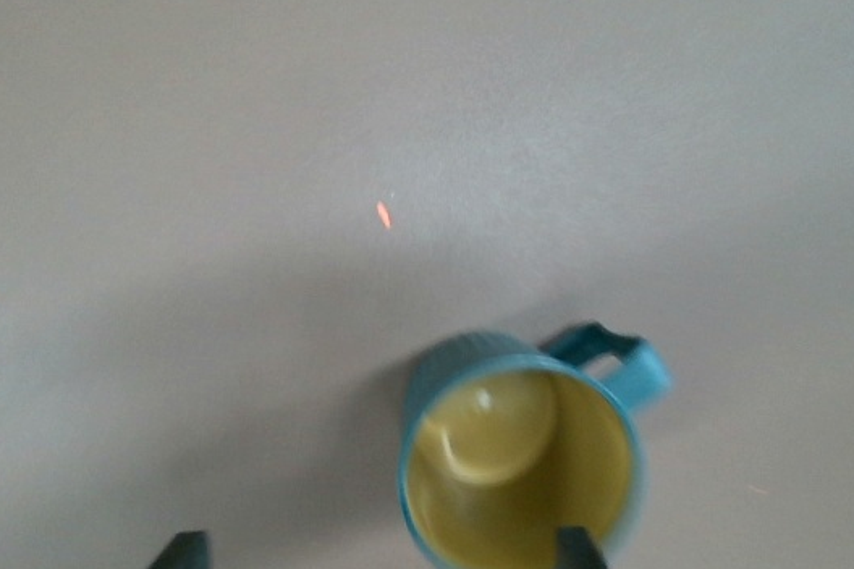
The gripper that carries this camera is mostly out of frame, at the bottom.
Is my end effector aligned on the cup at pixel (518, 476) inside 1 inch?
no
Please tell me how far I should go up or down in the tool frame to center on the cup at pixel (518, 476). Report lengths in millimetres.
down: 33 millimetres
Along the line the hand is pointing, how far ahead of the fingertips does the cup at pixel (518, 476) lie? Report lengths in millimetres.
approximately 133 millimetres
